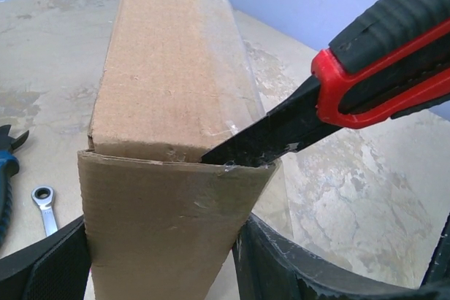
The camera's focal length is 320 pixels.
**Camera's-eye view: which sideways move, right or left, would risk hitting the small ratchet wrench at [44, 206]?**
left

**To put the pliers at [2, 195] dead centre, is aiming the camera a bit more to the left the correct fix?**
yes

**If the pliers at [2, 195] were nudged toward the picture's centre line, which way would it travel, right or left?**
right

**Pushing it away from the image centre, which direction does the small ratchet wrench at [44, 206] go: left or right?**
left

